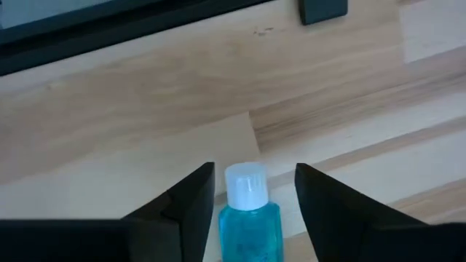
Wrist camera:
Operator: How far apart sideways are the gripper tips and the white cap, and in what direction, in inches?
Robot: left 0.2
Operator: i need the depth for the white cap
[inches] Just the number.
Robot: 4.7
